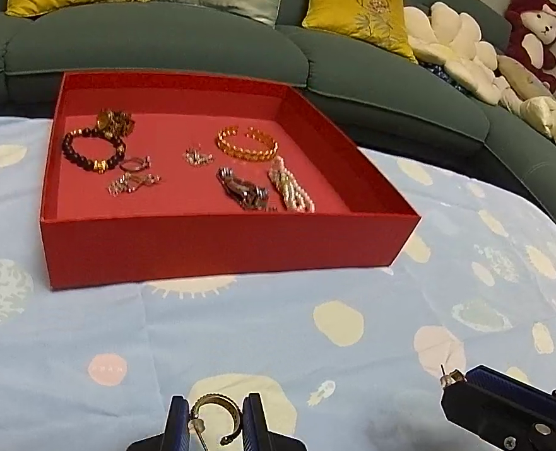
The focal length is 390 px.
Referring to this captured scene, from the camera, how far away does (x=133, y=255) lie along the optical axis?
0.194 m

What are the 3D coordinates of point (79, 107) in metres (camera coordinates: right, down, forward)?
(-0.188, -0.127, 0.343)

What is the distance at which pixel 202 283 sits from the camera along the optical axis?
22.2 centimetres

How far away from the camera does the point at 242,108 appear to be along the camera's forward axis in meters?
0.421

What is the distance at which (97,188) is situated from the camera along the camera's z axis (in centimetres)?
26.6

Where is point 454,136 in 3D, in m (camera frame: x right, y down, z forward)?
(0.554, -0.302, 1.131)

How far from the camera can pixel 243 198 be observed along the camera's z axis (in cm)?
29.4

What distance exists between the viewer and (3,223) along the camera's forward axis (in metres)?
0.215

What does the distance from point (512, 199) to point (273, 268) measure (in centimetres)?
51.6

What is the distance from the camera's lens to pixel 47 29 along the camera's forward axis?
0.714 m

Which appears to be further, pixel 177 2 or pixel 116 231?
pixel 177 2

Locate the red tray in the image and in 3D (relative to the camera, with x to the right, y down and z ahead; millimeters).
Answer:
(217, 252), at (-34, 15, 217)

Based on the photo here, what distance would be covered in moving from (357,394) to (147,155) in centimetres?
24.9

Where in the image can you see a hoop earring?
[215, 417]

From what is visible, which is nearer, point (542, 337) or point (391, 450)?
point (391, 450)

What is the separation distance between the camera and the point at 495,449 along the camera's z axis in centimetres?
19.2

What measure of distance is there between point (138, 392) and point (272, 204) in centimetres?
18.6

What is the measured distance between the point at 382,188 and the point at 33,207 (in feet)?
0.846

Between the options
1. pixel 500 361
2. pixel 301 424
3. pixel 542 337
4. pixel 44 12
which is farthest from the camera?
pixel 44 12
